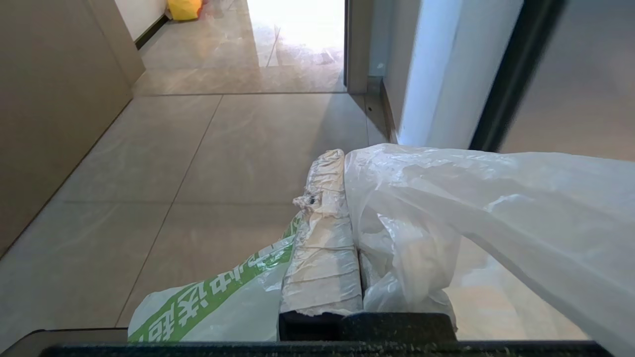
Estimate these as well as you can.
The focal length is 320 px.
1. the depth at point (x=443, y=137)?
71.7 centimeters
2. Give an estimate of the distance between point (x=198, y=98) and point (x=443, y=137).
108.4 centimeters
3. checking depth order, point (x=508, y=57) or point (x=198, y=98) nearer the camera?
point (x=508, y=57)
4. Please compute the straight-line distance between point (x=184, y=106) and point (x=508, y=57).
120.4 centimeters
